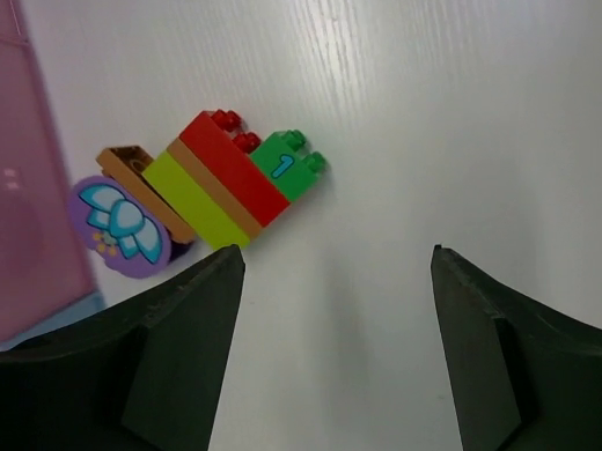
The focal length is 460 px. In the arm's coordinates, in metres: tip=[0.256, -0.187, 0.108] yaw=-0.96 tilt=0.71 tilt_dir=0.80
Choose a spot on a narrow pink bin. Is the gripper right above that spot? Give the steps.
Narrow pink bin: at (36, 273)
Where the gripper would land: (374, 202)
Error right in the picture ≈ -0.171 m
Error up in the picture ≈ -0.030 m
Picture right, in the arm's axes = (cos(yaw), sin(yaw)) = (cos(-0.96), sin(-0.96)) = (0.574, -0.819)
Picture up, in the arm's axes = (-sin(yaw), cos(yaw)) = (0.819, 0.574)
Move = error right * picture right + error up * picture up = -0.171 * (0.574, -0.819) + (-0.030) * (0.819, 0.574) = (-0.123, 0.123) m
Target = tip + move = (0.256, -0.187) + (-0.123, 0.123) = (0.133, -0.064) m
Length of the move = sqrt((-0.123)^2 + 0.123^2) = 0.174 m
Lined up (within 0.02 m)? 0.174 >= 0.02, so no
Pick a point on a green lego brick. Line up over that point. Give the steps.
Green lego brick: at (294, 169)
Where the gripper would land: (374, 202)
Error right in the picture ≈ -0.037 m
Error up in the picture ≈ 0.022 m
Picture right, in the arm's axes = (cos(yaw), sin(yaw)) = (cos(-0.96), sin(-0.96)) = (0.574, -0.819)
Picture up, in the arm's axes = (-sin(yaw), cos(yaw)) = (0.819, 0.574)
Move = error right * picture right + error up * picture up = -0.037 * (0.574, -0.819) + 0.022 * (0.819, 0.574) = (-0.003, 0.043) m
Target = tip + move = (0.256, -0.187) + (-0.003, 0.043) = (0.253, -0.144) m
Length of the move = sqrt((-0.003)^2 + 0.043^2) = 0.043 m
Already lined up (within 0.02 m)? 0.043 >= 0.02, so no
